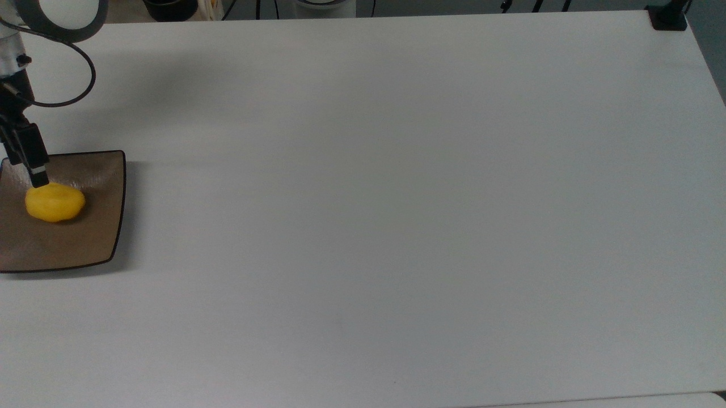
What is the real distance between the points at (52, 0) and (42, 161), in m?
0.239
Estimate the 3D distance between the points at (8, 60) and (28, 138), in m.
0.104
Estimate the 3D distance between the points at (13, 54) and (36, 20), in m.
0.101
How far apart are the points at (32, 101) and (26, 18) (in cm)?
16.0
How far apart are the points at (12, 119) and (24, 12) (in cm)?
17.6
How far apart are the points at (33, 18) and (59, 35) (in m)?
0.031
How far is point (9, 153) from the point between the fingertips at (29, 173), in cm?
4.7
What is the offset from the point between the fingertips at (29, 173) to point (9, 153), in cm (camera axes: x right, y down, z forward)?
-3.7, -3.2, 0.7
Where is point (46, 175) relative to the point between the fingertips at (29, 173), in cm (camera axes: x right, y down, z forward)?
4.3, 0.5, -2.9
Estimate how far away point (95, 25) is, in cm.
64.4
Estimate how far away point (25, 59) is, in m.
0.682
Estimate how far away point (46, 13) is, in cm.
59.5
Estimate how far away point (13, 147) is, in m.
0.719
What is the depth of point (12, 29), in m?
0.664
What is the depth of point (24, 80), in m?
0.704
